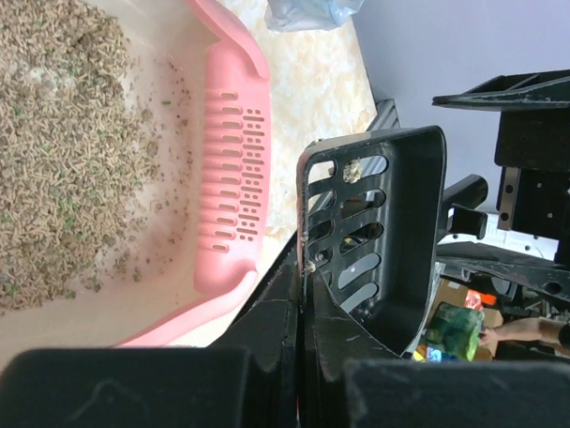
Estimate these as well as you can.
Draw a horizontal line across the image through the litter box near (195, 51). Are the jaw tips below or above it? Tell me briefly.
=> In the image, the jaw tips are below the litter box near (195, 51).
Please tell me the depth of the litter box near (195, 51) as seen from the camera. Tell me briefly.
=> Around 14.9 in.
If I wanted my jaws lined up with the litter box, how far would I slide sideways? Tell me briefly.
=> Roughly 3.9 in left for the litter box.
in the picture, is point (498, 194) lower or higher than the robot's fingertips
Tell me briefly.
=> In the picture, point (498, 194) appears higher than the robot's fingertips.
